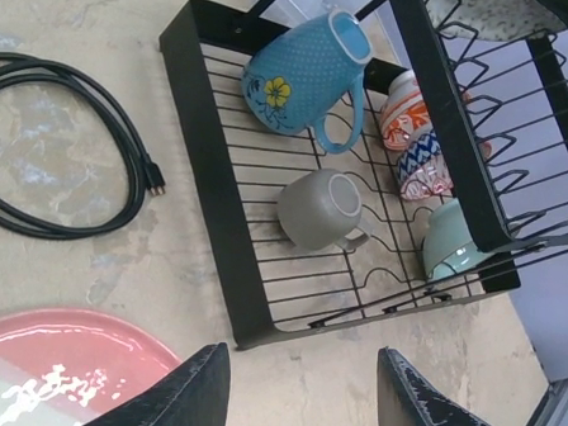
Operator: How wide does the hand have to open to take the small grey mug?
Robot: Approximately 7.4 cm.
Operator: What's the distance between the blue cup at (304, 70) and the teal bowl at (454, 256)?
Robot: Approximately 26.3 cm.
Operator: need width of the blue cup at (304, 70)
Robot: Approximately 10.7 cm.
